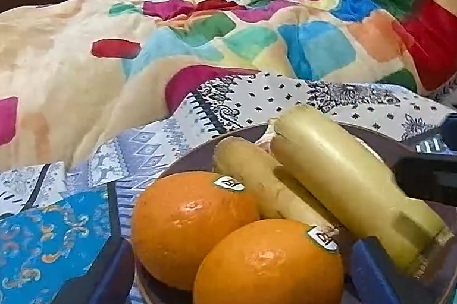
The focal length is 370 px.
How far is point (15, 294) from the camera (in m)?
0.191
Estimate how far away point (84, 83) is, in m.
0.472
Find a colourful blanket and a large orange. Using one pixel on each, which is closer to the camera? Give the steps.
Colourful blanket: at (22, 86), depth ≈ 47.1 cm
Large orange: at (184, 213), depth ≈ 16.3 cm
Comparison: 16.3 < 47.1
Answer: large orange
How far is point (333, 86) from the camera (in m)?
0.374
